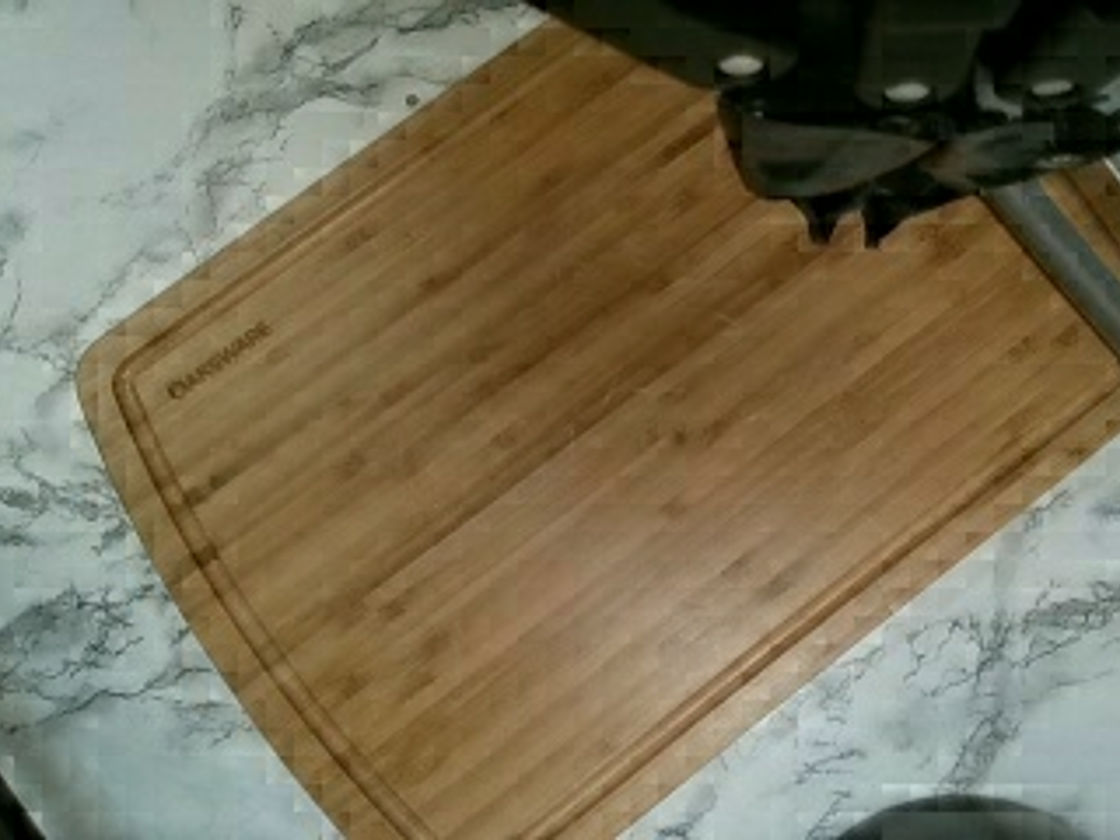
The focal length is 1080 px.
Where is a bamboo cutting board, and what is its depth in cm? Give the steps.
Pixel: (603, 456)
Edge pixels: (231, 688), (797, 235)
Size in pixels = sqrt((797 - 231)**2 + (688 - 235)**2) = 725 px
True size ~ 29.9 cm
Distance from the camera = focal length * true size / size in pixels = 1080 * 29.9 / 725 = 44.5 cm
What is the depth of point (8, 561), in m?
0.444
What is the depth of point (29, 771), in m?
0.431
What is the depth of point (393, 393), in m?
0.455
